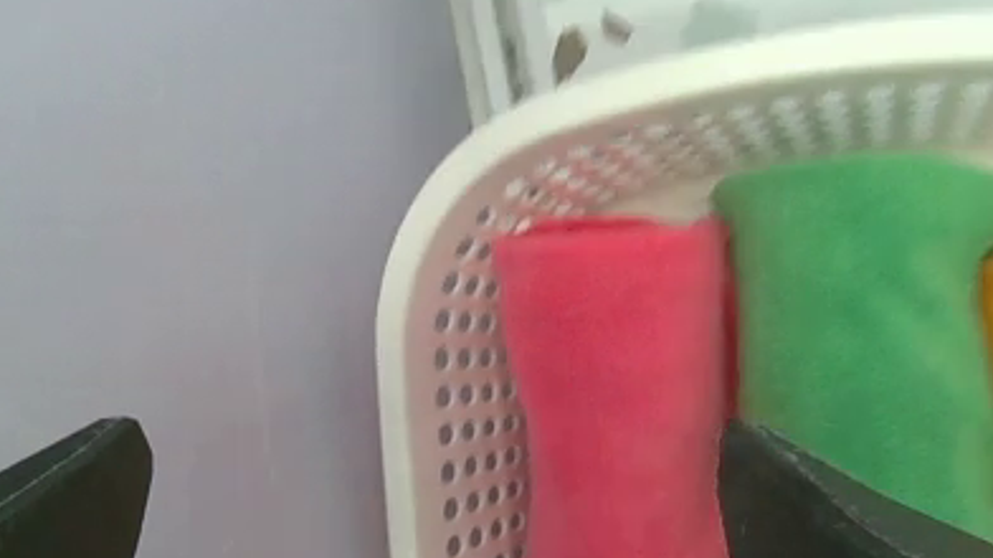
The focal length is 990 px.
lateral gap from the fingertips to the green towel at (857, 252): right: 0.107 m
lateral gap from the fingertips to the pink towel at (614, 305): right: 0.046 m
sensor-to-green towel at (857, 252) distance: 0.259 m
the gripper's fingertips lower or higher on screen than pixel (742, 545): higher
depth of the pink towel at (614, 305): 0.277 m
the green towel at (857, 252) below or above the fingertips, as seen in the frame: above
